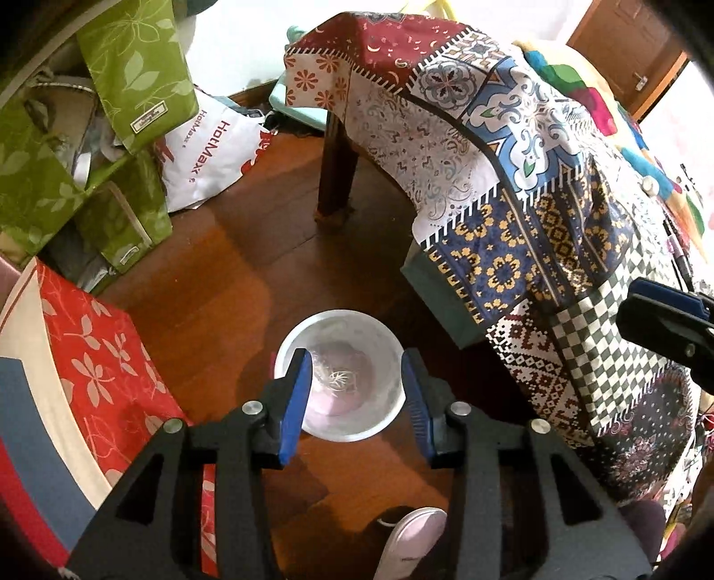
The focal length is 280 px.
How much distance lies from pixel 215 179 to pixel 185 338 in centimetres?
39.5

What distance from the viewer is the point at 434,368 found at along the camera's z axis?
570 mm

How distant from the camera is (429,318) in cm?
60.9

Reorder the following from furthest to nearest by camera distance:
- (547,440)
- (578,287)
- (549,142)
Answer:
(578,287), (549,142), (547,440)

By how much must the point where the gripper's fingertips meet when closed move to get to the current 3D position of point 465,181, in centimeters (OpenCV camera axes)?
(9.3, -12.6, 8.0)

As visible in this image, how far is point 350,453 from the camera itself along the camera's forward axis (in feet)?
1.591

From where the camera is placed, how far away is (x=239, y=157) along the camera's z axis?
60.7cm

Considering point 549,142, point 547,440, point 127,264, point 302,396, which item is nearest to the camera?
point 547,440

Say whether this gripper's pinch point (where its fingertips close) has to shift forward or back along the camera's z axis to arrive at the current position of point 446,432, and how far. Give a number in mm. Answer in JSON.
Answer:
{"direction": "back", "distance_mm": 61}

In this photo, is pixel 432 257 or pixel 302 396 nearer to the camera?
pixel 302 396

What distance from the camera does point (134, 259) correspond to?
50.9 cm

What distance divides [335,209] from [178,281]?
1.353 ft

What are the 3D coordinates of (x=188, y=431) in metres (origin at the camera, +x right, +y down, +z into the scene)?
(-0.052, 0.044, 0.063)

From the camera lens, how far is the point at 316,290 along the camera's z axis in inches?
23.28

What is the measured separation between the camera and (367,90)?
27.1 centimetres

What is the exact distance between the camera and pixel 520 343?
10.82 inches

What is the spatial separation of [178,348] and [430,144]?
0.595m

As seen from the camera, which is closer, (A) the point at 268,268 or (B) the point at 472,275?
(B) the point at 472,275

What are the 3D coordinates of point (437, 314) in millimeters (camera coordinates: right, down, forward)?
(181, 61, 603)

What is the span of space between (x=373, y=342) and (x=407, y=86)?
1.168ft

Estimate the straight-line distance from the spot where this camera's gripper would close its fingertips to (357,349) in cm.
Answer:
34.9

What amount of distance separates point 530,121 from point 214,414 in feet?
2.209

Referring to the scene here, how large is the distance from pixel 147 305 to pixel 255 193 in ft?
1.293

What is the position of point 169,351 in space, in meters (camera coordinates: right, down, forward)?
(-0.409, 0.139, 0.485)

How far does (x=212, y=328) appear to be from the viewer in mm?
523

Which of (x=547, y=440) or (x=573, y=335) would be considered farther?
(x=573, y=335)

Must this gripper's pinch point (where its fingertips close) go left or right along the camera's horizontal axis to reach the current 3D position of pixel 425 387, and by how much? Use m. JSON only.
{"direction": "right", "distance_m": 0.024}
